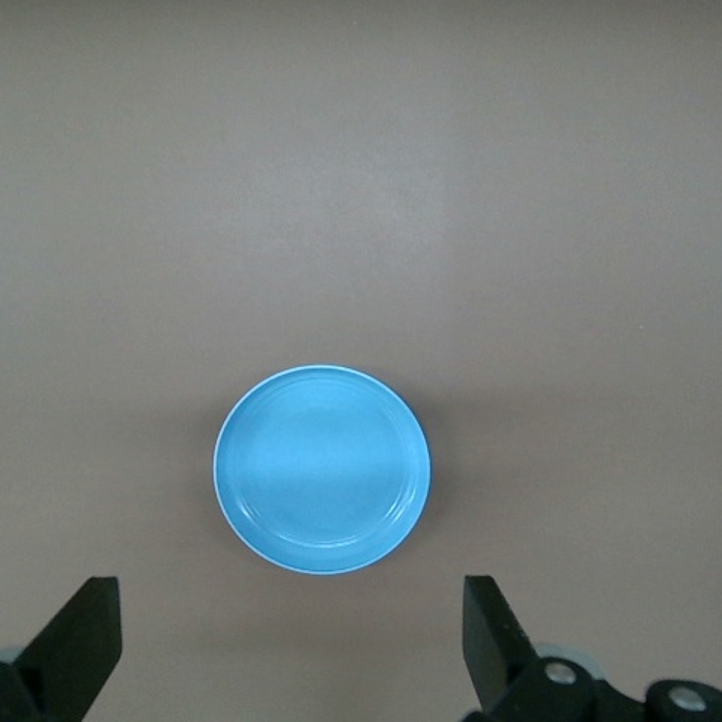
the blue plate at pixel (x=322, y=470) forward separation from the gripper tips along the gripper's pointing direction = 15.0in
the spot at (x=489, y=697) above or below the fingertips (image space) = below
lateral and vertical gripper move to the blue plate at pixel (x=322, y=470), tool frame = 0.1in right / 2.7in down
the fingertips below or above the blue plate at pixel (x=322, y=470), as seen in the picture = below
